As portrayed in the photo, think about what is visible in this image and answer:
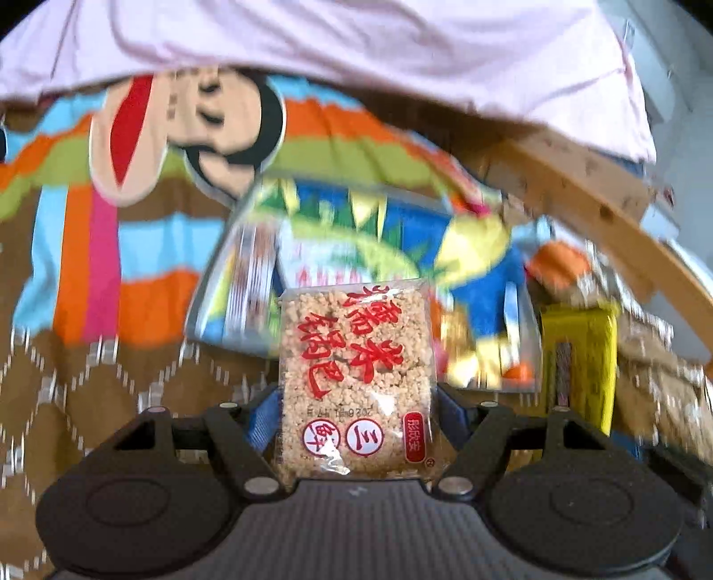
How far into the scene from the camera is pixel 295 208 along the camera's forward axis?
0.42 meters

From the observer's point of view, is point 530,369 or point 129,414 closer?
point 129,414

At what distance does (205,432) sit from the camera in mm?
85

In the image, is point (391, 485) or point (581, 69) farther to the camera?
point (581, 69)

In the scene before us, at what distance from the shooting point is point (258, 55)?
417 millimetres

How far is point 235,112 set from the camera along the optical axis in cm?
40.4

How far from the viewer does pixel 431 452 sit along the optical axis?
0.13 m

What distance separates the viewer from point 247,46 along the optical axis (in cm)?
40.6

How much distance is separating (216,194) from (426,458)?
371mm

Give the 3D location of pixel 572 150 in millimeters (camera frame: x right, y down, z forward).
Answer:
(407, -306, 481)

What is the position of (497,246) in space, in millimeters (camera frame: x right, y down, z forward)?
(195, -90, 435)

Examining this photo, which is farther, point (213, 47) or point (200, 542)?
point (213, 47)

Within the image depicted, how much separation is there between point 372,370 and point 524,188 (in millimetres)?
614

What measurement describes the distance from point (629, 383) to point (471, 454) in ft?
1.12

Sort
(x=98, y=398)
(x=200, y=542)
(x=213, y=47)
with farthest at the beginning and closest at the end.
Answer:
(x=213, y=47), (x=98, y=398), (x=200, y=542)

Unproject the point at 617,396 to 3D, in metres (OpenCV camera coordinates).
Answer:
(0.280, 0.094, 0.270)

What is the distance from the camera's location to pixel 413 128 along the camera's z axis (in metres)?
0.72

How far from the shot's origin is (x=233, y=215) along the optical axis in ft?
1.14

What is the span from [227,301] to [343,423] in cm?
20.7

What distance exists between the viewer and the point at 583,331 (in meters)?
0.15

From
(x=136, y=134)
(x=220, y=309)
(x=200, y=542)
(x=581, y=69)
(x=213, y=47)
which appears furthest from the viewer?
(x=581, y=69)

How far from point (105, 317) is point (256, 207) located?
0.765 feet

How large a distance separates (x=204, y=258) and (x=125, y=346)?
0.12 m
